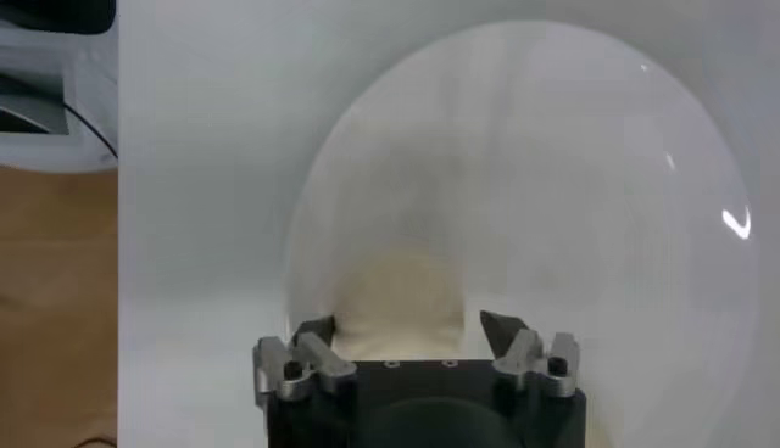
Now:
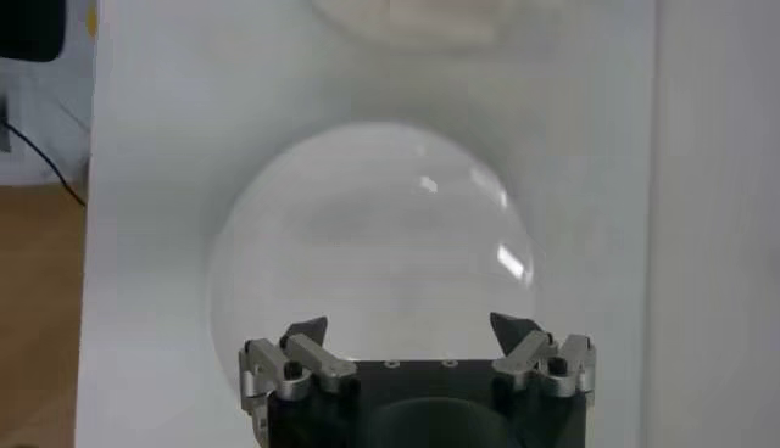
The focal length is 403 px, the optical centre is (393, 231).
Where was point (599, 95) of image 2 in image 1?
out of view
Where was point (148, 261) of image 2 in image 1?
[201, 244]
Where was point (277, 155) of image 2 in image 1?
[376, 90]
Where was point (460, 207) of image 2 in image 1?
[639, 163]
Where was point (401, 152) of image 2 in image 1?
[558, 80]
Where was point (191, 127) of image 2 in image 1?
[257, 51]
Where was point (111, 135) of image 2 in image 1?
[148, 66]
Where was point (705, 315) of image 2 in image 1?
out of view
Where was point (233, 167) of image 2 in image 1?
[315, 108]
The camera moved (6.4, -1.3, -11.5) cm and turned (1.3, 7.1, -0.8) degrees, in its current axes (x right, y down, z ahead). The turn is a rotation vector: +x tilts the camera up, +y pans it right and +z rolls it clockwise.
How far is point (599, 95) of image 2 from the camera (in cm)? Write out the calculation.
Match in image 1: out of view, so can't triangulate
Depth ≈ 46.1 cm
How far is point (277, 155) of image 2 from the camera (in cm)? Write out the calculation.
Match in image 1: (376, 90)
Lens distortion: small
Without the rotation = (376, 90) rotated by (-1.3, -7.1, 0.8) degrees = (328, 98)
Parallax in y = 98 - 155 = -57 px
Pixels from centre = 98 - 231 = -133 px
Depth = (focal length · move down - pixels from centre · move ahead) / parallax = (403 · (-1.3) - (-133) · (-11.5)) / (-57) = (-523.9 - 1529.5) / (-57) = -2053.4 / (-57) = 36.0 cm
